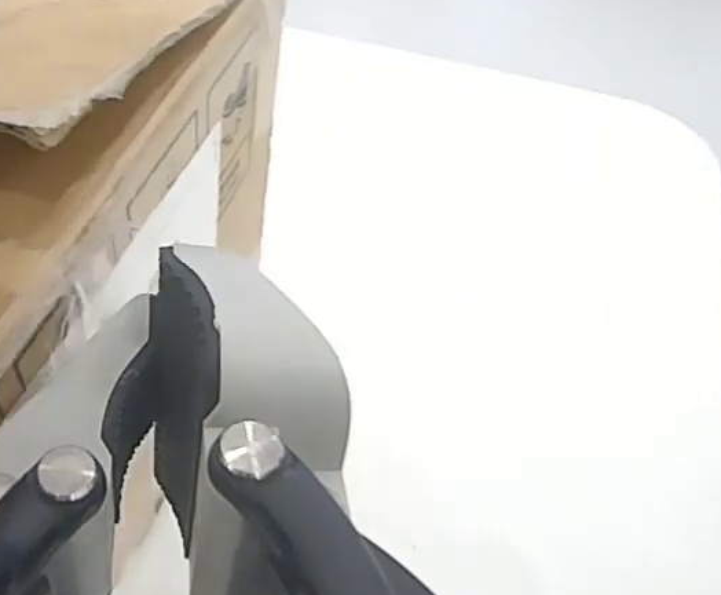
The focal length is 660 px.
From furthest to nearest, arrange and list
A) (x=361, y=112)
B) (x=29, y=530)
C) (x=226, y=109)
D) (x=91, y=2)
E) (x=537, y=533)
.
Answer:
(x=361, y=112), (x=537, y=533), (x=226, y=109), (x=91, y=2), (x=29, y=530)

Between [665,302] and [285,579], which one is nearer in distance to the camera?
[285,579]

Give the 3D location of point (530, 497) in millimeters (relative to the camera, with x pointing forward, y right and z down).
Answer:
(270, 61, 75)

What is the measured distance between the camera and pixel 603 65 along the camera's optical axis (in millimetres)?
1604

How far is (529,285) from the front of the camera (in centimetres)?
33.3

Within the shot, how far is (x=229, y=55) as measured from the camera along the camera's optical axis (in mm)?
152

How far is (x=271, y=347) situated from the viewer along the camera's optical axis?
104 millimetres

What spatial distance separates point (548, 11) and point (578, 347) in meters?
1.602

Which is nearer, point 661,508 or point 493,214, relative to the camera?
point 661,508

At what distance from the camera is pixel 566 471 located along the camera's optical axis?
0.278 m

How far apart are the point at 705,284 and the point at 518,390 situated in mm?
112

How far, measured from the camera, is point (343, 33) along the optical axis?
61.01 inches

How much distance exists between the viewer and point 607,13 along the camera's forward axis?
1.742m

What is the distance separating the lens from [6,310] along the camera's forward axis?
94 mm

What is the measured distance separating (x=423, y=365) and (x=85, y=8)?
0.693 ft

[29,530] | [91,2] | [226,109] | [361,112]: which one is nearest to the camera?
[29,530]

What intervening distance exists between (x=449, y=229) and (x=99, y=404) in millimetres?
271

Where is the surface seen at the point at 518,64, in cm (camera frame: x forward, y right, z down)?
(156.7, 33.0, -50.5)

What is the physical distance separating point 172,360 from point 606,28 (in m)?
1.804

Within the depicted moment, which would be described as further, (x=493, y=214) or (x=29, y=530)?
(x=493, y=214)

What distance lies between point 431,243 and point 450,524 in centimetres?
13.8

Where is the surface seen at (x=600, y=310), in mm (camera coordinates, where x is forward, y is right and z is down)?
(329, 103, 6)

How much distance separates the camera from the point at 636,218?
1.207ft
